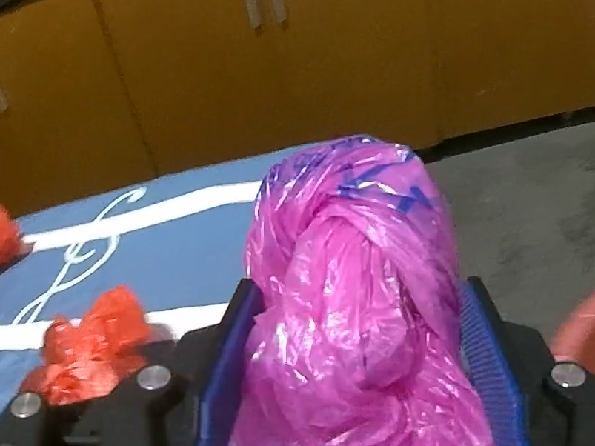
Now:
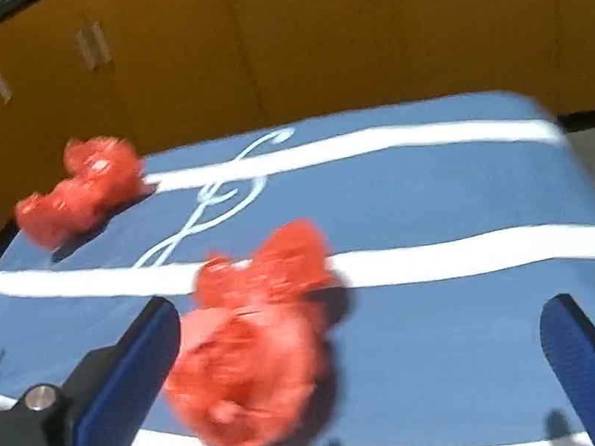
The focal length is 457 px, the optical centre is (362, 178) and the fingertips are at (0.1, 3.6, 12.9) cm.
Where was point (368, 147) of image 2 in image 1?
[204, 205]
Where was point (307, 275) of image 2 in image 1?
[125, 334]
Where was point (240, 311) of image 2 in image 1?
[70, 367]
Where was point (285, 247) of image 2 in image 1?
[106, 311]
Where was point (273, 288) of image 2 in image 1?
[95, 347]
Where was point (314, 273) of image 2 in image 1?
[133, 331]
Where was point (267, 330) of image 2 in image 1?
[86, 383]
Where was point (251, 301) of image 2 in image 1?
[80, 358]
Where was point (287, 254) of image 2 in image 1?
[107, 317]
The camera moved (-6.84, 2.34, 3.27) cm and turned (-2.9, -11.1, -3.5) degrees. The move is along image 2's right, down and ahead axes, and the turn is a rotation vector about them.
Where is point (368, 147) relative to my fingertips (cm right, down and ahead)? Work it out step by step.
Match in image 1: (204, 205)
Lens distortion: too large to triangulate
Depth by eye ~ 37.6 cm
Right of the camera = (x - centre x) * depth / focal length = (368 - 362) * 37.6 / 457 = 0.5 cm
Down from the camera = (y - centre y) * depth / focal length = (147 - 178) * 37.6 / 457 = -2.6 cm
From the fingertips = (right, down, depth) - fingertips = (0.5, -2.6, 37.6) - (0.1, 3.6, 12.9) = (0.4, -6.2, 24.7) cm
Would the fingertips close on that exact spot? no
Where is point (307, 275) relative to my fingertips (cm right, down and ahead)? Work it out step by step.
Match in image 1: (125, 334)
Lens distortion: too large to triangulate
Depth by eye ~ 22.0 cm
Right of the camera = (x - centre x) * depth / focal length = (307 - 362) * 22.0 / 457 = -2.6 cm
Down from the camera = (y - centre y) * depth / focal length = (275 - 178) * 22.0 / 457 = 4.7 cm
From the fingertips = (right, down, depth) - fingertips = (-2.6, 4.7, 22.0) - (0.1, 3.6, 12.9) = (-2.7, 1.1, 9.1) cm
Would the fingertips close on that exact spot? no
